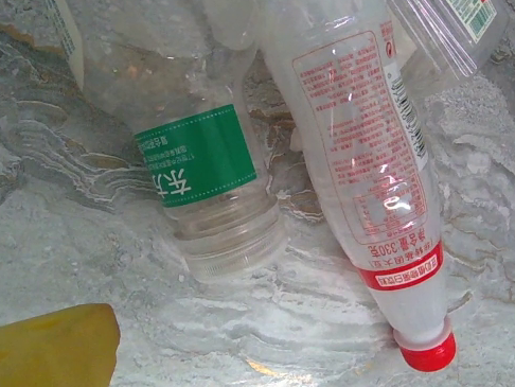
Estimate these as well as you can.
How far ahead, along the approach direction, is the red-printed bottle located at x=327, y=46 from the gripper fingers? 3.5 in
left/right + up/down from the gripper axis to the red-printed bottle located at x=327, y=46 0.1 in right / 1.8 in up
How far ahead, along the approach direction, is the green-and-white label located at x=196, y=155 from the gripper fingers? 2.1 in
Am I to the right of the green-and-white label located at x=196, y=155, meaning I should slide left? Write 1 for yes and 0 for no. 1
